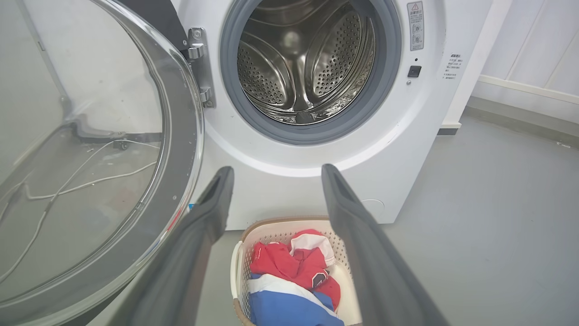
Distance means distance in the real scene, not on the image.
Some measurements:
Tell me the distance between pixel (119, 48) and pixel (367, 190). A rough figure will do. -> 571 mm
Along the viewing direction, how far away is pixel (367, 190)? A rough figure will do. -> 593 mm
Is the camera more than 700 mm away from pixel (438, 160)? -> yes
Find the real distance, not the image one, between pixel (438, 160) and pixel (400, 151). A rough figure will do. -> 681 mm
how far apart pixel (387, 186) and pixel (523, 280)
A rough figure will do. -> 462 mm
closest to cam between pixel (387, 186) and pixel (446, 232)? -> pixel (387, 186)
